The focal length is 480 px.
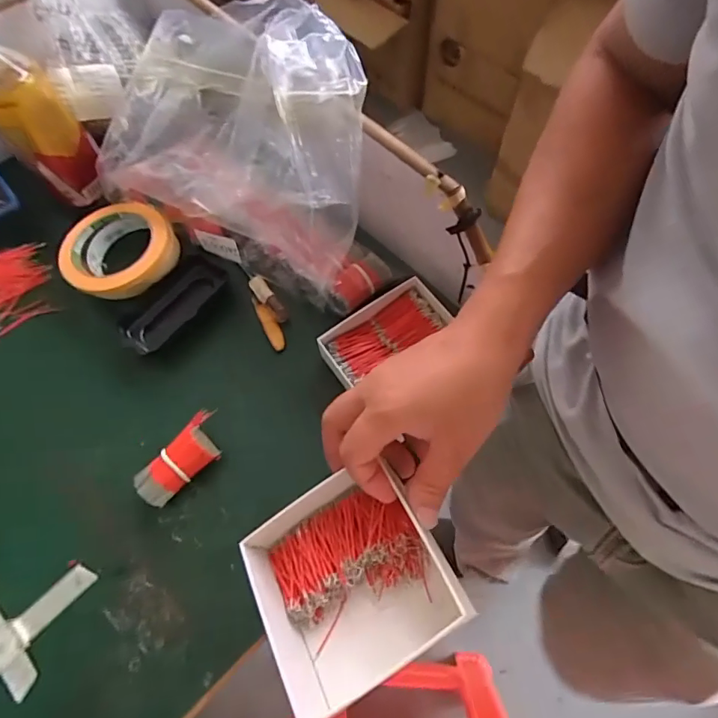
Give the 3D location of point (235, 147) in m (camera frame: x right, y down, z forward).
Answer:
(-0.118, -0.203, 0.451)

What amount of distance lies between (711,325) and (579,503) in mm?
291

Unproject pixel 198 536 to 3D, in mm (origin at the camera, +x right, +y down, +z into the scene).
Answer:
(-130, 143, 405)

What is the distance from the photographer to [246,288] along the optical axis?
0.478m

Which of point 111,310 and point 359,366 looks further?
point 111,310

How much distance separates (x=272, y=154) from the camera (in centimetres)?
43.5

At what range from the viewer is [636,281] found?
0.917 ft

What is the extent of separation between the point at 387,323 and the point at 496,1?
1.114 m

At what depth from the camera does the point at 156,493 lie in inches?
15.55

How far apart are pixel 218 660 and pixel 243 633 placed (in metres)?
0.023

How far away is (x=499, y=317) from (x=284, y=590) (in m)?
0.233

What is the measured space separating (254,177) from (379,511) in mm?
298

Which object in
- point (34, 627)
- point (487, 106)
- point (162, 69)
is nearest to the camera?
point (34, 627)

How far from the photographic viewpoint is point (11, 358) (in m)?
0.457

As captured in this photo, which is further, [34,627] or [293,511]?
[34,627]

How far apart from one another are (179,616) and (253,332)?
0.786 ft

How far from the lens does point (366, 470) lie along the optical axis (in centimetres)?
30.3

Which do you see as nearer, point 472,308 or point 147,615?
point 472,308

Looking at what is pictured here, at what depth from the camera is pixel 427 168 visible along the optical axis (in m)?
0.372

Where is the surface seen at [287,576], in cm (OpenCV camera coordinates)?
(-4.8, 14.8, 34.1)

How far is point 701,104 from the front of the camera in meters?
0.175

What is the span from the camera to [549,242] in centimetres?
29.6

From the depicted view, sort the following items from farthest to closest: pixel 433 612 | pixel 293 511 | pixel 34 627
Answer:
pixel 34 627, pixel 293 511, pixel 433 612
